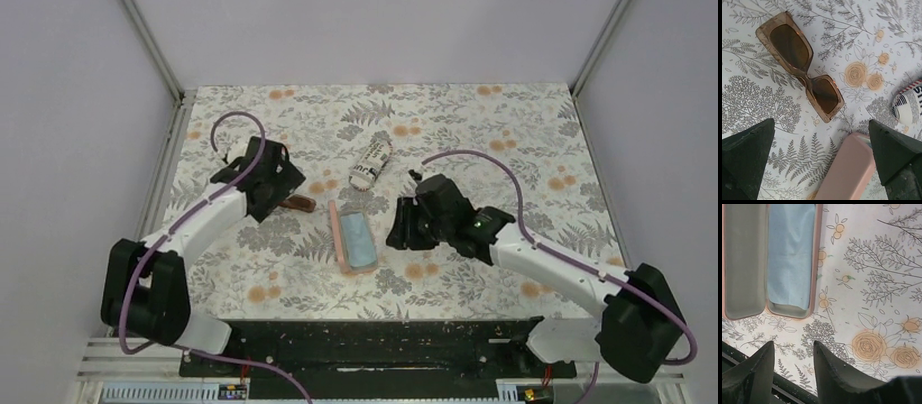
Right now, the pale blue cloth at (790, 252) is 6 inches from the gripper tips.
